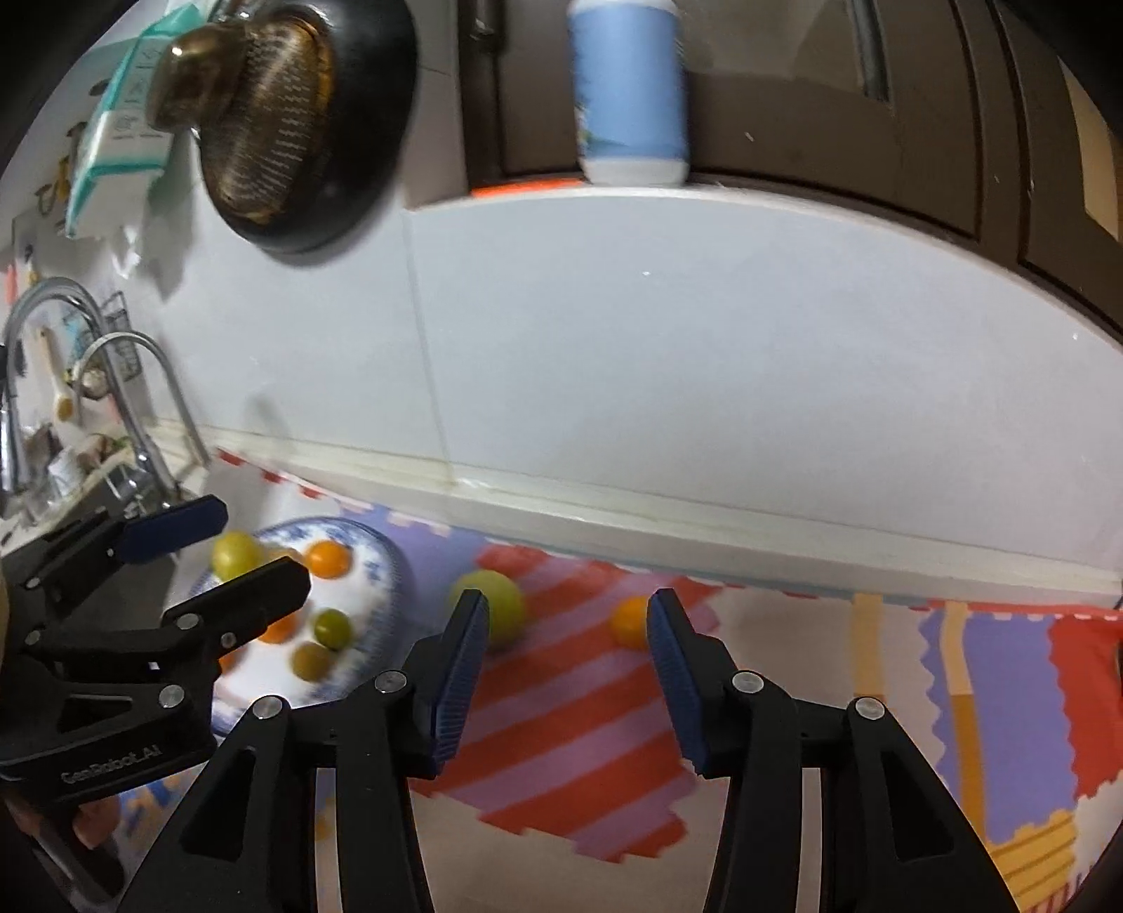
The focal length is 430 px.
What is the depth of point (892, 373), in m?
0.179
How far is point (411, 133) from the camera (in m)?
0.182
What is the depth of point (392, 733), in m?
0.064
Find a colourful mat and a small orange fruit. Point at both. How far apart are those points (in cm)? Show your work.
Colourful mat: pixel (561, 738), depth ≈ 20.8 cm
Small orange fruit: pixel (628, 621), depth ≈ 24.3 cm
Difference across the image ≈ 7.0 cm
Depth difference = 24.3 − 20.8 = 3.5 cm
Straight-line distance = √(difference across the image² + depth difference²) = √(7.0² + 3.5²) = 7.8 cm
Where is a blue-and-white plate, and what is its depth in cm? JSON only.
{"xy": [382, 583], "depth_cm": 28.9}
